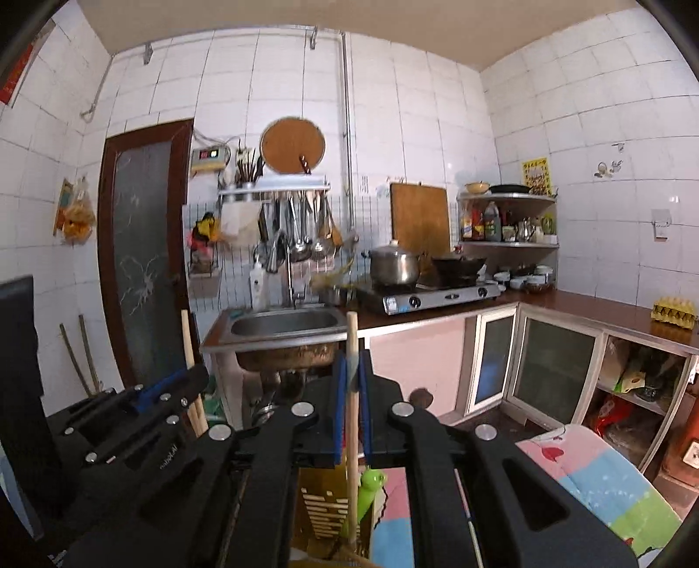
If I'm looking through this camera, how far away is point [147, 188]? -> 113.7 cm
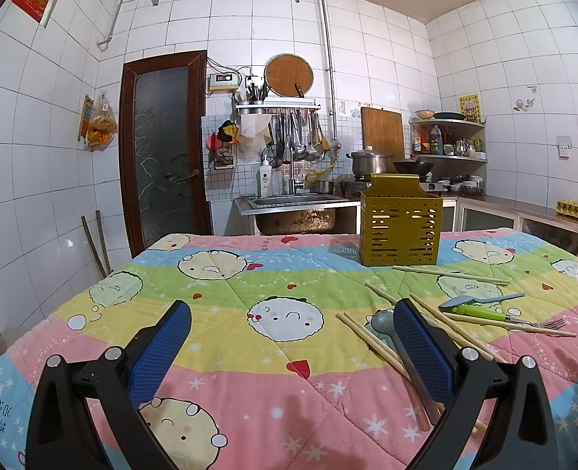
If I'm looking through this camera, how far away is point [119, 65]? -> 115.5 cm
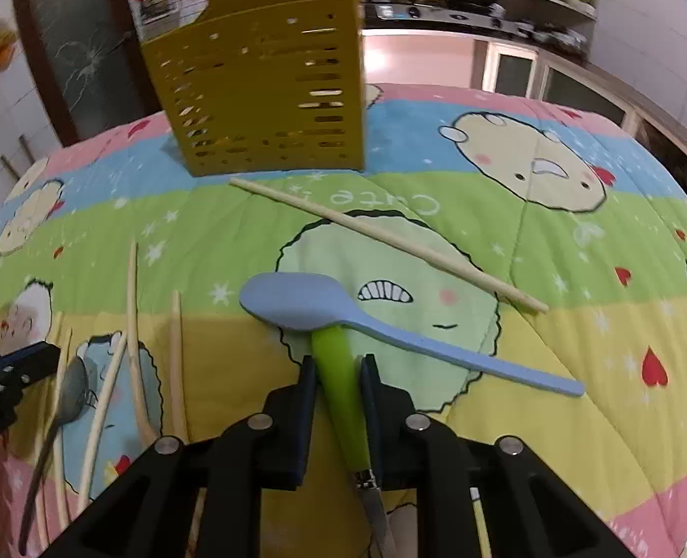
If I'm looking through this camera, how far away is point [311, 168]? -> 22.4 cm
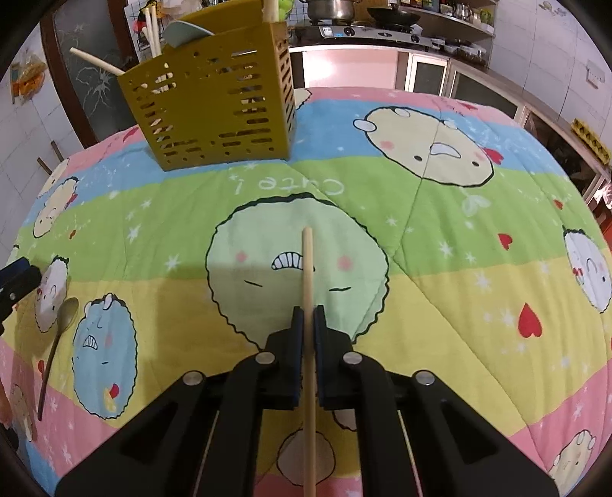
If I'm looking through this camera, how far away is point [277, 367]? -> 7.6 cm
